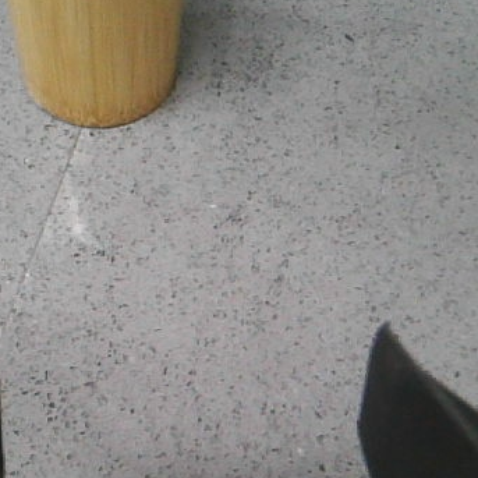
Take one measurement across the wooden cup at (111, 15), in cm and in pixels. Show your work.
Physical size: about 7.5 cm
Endpoints: (10, 15), (180, 15)
Size in pixels = 180 - 10 = 170 px
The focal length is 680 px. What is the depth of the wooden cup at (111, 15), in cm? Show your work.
Distance from the camera = focal length * physical size / size in pixels = 680 * 7.5 / 170 = 30.0 cm
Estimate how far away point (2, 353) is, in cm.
28.1
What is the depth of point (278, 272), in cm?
30.5
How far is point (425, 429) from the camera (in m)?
0.090
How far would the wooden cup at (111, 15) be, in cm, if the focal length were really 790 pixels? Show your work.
Distance from the camera = focal length * physical size / size in pixels = 790 * 7.5 / 170 = 34.9 cm
